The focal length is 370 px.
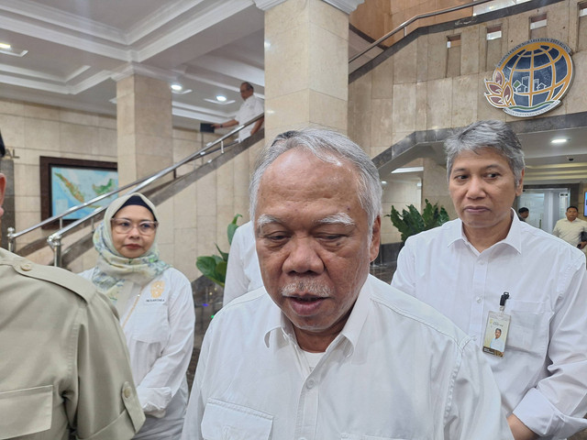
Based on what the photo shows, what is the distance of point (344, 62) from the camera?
14.4 feet

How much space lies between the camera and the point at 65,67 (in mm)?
7082

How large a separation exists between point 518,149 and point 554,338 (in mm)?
670

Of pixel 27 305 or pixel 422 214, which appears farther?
pixel 422 214

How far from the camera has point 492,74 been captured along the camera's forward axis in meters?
3.74

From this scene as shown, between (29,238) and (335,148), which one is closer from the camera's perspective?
(335,148)

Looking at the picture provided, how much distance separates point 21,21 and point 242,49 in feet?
10.6

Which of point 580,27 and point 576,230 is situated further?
point 580,27

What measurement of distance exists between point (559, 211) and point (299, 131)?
3.01 m

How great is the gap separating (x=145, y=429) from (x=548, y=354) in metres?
1.64

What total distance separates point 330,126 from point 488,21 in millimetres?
1912

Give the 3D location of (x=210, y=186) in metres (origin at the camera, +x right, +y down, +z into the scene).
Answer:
(-1.27, -0.51, 5.70)

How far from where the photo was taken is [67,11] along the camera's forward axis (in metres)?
5.19

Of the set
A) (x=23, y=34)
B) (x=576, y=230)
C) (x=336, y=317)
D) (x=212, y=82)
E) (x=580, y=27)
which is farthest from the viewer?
(x=212, y=82)

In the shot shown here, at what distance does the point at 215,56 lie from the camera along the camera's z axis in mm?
6754

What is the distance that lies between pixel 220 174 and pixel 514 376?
498 centimetres

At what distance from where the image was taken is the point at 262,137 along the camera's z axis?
562 cm

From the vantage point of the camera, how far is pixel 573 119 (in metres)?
3.38

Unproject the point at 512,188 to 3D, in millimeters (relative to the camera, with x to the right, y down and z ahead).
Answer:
(802, -116, 1363)

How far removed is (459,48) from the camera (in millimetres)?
4031

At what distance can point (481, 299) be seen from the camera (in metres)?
1.35

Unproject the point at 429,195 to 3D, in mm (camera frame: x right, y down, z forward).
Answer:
(1472, -263, 4020)

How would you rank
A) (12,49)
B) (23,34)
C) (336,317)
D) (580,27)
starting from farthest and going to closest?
(12,49) → (23,34) → (580,27) → (336,317)
